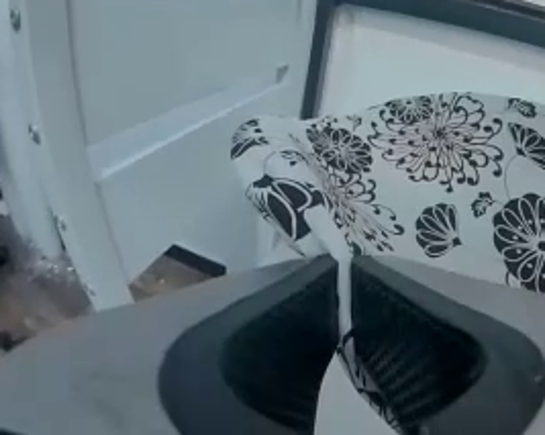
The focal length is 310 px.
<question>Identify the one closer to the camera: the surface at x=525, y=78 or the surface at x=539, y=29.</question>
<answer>The surface at x=539, y=29.</answer>
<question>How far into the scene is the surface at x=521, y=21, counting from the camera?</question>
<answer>497 millimetres.</answer>
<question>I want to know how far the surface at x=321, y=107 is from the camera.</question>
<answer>895 millimetres.</answer>
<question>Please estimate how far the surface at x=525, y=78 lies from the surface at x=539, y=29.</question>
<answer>139 millimetres.</answer>
